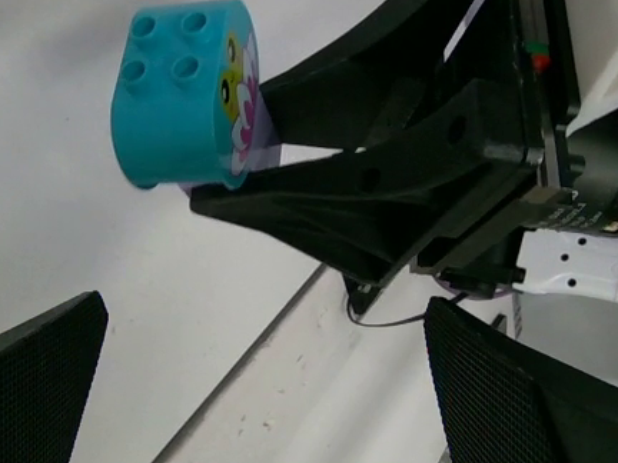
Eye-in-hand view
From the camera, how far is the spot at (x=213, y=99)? Depth: 154 millimetres.
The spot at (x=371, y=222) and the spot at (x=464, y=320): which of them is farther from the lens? That would be the spot at (x=371, y=222).
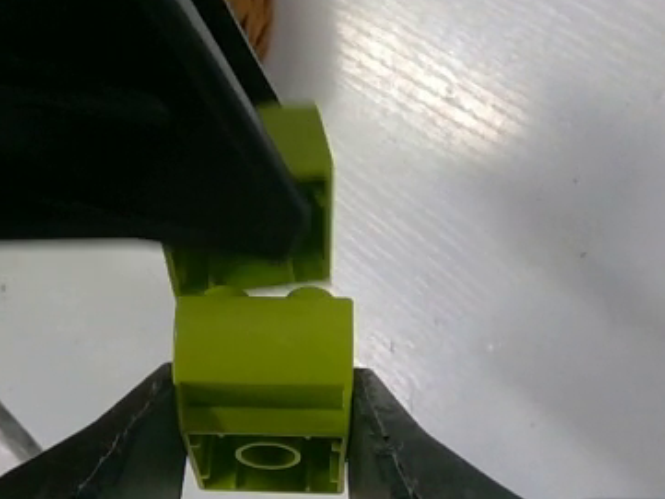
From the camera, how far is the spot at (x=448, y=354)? Depth: 276 millimetres.
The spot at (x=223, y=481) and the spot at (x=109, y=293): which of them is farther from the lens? That would be the spot at (x=109, y=293).
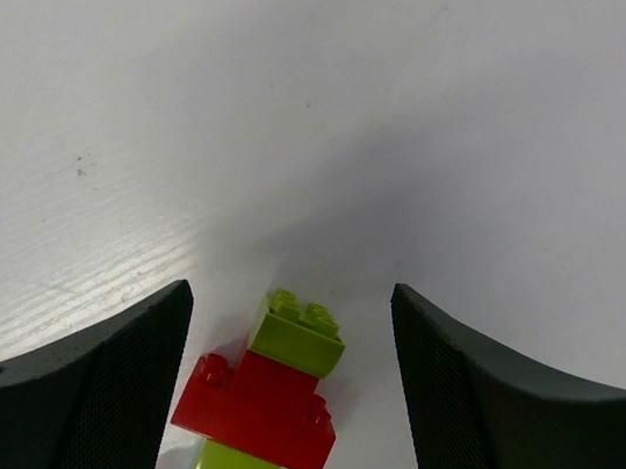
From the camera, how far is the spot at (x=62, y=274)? Depth: 197 millimetres.
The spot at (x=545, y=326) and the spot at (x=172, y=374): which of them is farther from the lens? That would be the spot at (x=545, y=326).
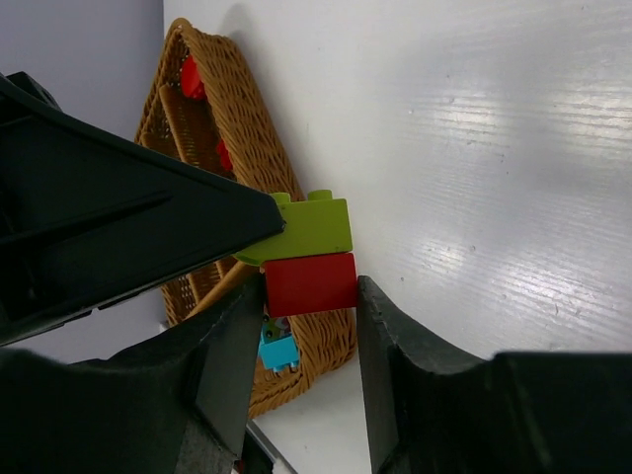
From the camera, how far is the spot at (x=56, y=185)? Depth: 111 millimetres.
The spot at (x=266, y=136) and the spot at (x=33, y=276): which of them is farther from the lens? That would be the spot at (x=266, y=136).
